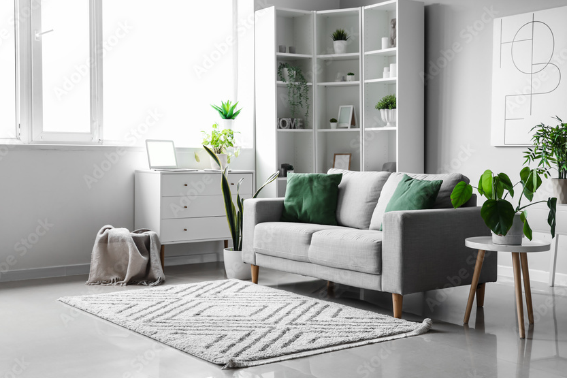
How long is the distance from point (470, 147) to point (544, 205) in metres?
1.05

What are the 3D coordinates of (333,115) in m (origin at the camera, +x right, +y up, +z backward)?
(0.48, 0.70, -6.21)

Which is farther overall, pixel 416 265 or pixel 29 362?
pixel 416 265

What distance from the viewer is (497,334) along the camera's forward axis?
3289 millimetres

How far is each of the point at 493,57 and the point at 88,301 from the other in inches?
137

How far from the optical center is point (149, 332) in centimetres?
325

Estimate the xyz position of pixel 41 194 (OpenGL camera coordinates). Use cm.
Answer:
(-186, -4, -495)

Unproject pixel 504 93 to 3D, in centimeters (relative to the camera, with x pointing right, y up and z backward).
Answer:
(169, 73, -497)

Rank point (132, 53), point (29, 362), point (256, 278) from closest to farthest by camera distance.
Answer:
1. point (29, 362)
2. point (256, 278)
3. point (132, 53)

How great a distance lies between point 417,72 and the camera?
5579 millimetres

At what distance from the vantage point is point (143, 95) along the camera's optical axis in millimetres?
5647

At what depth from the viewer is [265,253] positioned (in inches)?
173

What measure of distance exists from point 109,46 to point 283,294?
269 centimetres

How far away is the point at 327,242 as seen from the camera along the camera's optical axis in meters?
3.85

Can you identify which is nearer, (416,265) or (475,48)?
(416,265)

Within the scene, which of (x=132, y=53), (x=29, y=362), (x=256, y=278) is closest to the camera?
(x=29, y=362)

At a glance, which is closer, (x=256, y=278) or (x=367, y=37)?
(x=256, y=278)

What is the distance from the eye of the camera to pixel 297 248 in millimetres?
4085

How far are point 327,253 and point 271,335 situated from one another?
81 centimetres

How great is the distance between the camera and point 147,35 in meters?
5.65

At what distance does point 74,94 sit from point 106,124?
38 cm

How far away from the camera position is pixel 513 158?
16.2ft

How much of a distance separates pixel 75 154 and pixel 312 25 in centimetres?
245
